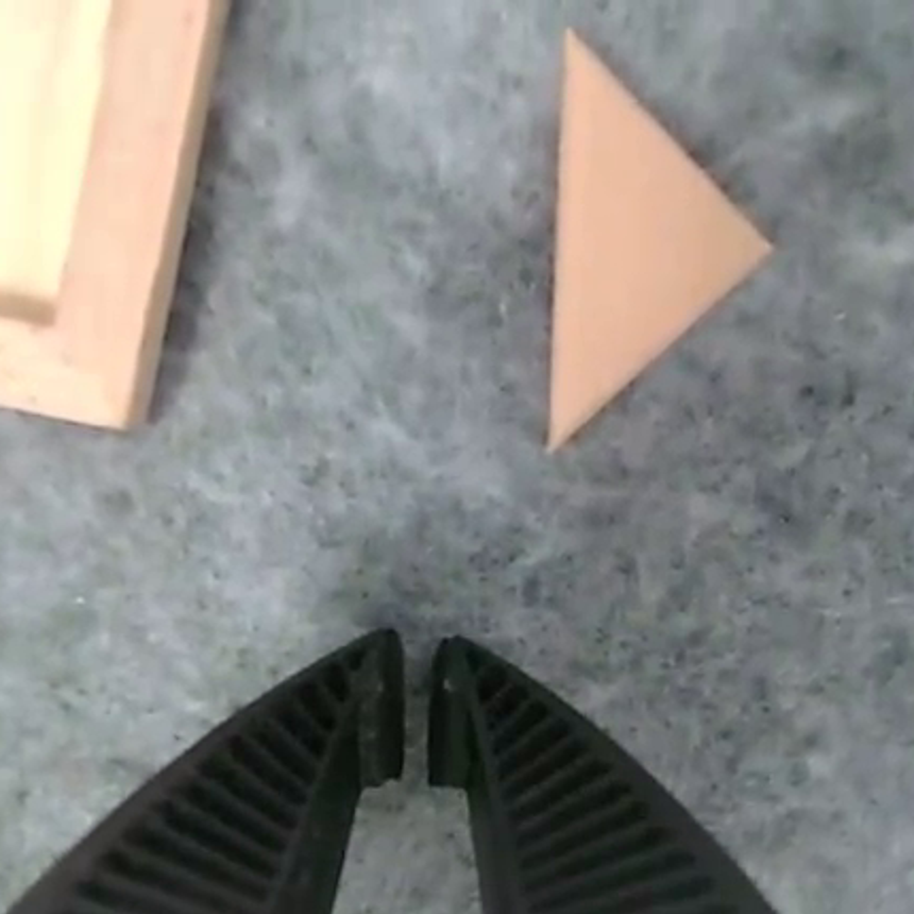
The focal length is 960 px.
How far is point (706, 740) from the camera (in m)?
0.130
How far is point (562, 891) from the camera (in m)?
0.086
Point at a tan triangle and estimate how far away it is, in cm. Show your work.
Pixel: (628, 237)
Edge pixels: (556, 239), (771, 248)
Apparent size = sqrt((771 - 556)**2 + (248 - 239)**2) = 215 px
Actual size ~ 2.5 cm
Distance = focal length * actual size / apparent size = 960 * 2.5 / 215 = 11.2 cm
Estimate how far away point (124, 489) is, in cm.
11.8
